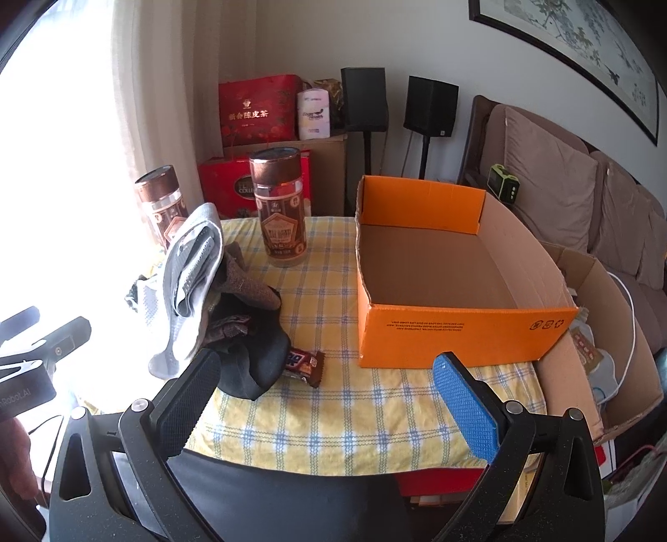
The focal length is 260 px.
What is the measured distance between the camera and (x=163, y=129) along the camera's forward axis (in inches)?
16.53

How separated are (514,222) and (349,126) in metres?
0.608

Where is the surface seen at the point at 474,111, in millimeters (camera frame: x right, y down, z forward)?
(614, -686, 773)

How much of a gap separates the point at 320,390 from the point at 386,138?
3.288 ft

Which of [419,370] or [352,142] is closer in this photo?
[419,370]

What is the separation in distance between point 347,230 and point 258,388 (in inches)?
12.56

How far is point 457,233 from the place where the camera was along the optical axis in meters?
0.433

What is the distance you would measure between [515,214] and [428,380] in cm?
61.8

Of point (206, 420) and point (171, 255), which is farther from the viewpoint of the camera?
point (171, 255)

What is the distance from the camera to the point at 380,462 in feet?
0.561

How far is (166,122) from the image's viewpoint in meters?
0.414

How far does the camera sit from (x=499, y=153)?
71.8 centimetres

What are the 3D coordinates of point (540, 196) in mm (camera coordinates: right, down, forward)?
(751, -284, 637)

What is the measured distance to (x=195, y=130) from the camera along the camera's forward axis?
0.574 m

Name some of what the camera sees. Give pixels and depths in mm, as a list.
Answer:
- orange box (459, 292): 323 mm

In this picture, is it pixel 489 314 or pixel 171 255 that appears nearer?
pixel 489 314

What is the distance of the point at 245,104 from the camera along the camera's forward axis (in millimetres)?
579

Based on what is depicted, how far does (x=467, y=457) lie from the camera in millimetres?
168
